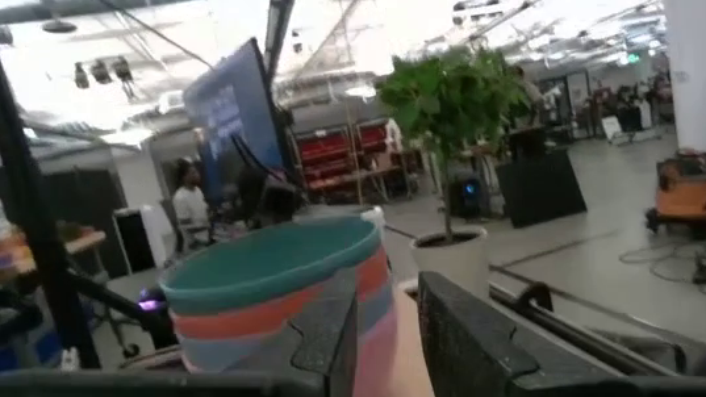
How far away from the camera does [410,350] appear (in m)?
0.366

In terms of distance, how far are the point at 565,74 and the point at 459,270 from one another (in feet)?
18.645

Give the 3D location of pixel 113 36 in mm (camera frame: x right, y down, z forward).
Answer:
(-2589, -1755, 4594)

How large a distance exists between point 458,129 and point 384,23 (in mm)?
4897

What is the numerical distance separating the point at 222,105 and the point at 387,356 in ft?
4.039

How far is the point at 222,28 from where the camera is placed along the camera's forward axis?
4498 millimetres

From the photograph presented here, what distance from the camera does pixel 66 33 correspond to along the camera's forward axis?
13.802 ft

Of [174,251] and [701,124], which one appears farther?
[701,124]

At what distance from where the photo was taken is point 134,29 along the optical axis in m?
4.573

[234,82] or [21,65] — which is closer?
[234,82]

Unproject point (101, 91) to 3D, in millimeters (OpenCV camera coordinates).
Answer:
(-2852, -1216, 4809)

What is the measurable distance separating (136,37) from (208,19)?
34.88 inches

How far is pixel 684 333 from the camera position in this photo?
200.8cm

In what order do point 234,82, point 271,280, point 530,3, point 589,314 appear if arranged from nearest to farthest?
point 271,280 < point 234,82 < point 589,314 < point 530,3

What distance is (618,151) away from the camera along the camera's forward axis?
5.636 metres

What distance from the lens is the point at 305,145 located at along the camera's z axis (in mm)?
5528

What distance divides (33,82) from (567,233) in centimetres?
577.2

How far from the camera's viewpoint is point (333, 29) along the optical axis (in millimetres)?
5095

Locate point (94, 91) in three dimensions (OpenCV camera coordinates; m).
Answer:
(-2.933, -1.212, 4.792)

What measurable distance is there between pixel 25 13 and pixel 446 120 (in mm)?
4633

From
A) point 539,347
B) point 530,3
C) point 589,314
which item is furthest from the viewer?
point 530,3

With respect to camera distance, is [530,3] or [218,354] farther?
[530,3]

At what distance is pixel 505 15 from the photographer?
5240mm
